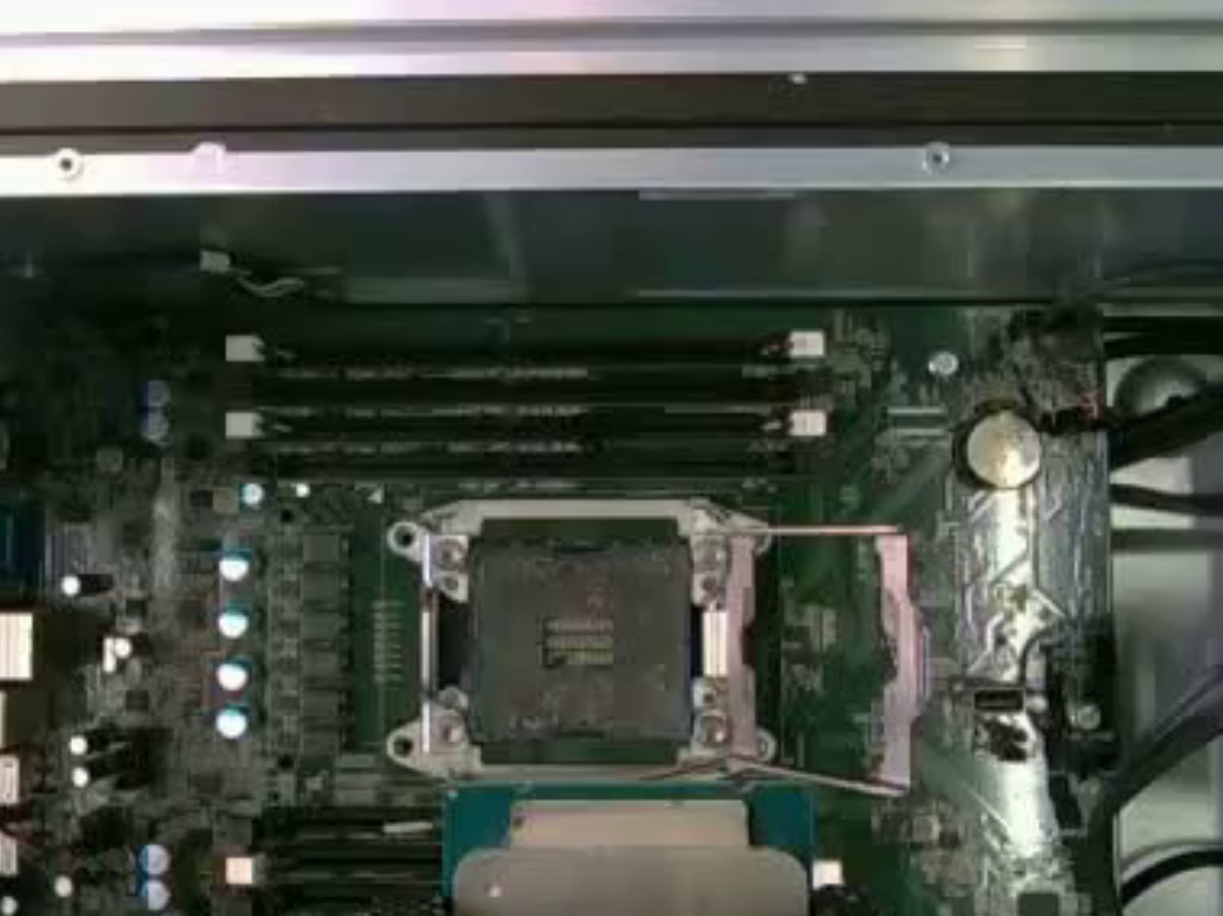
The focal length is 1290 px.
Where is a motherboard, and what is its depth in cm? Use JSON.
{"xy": [350, 562], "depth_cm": 34.5}
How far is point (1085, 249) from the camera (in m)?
0.278
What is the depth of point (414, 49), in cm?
37.1
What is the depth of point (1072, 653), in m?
0.341
